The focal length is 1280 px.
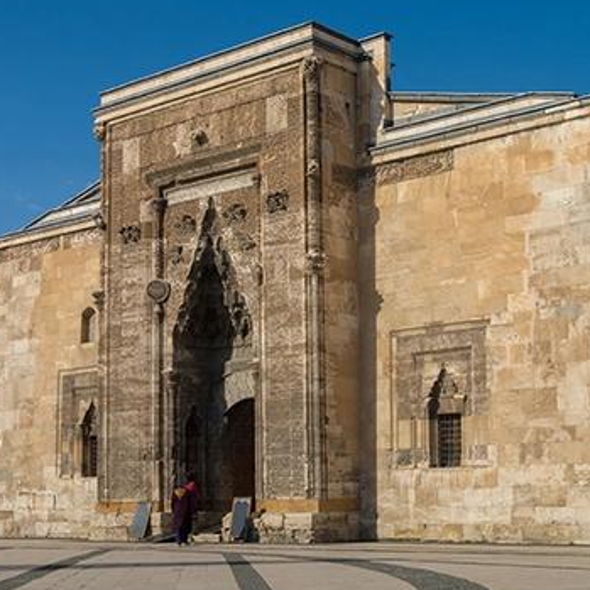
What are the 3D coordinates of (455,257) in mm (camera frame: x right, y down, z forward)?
(2776, -643, 21937)

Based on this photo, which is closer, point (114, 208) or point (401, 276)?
point (401, 276)

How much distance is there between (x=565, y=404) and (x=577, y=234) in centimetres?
272

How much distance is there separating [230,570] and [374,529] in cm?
787

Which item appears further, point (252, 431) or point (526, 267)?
point (252, 431)

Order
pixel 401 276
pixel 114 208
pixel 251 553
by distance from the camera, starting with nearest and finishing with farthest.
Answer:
pixel 251 553
pixel 401 276
pixel 114 208

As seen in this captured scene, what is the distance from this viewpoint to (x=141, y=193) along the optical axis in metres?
26.5

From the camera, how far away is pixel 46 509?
29206 mm

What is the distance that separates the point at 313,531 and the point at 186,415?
489 cm

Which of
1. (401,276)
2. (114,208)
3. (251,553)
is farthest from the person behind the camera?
(114,208)

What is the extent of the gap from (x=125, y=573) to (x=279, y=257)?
9414 mm

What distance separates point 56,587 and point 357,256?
1166 centimetres

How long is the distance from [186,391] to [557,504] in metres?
8.65

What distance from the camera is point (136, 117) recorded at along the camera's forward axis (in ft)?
88.6

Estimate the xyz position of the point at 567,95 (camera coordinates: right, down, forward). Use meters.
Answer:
(4.91, -3.60, 22.71)

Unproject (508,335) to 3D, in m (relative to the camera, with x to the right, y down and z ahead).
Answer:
(3.52, 0.67, 20.91)

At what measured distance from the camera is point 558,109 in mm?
20578

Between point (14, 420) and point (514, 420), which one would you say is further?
point (14, 420)

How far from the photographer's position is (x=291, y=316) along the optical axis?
74.8 ft

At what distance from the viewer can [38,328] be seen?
30420 millimetres

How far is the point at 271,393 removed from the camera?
75.2 feet

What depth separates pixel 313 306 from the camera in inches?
884

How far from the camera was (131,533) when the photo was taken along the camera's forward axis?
25.0 m
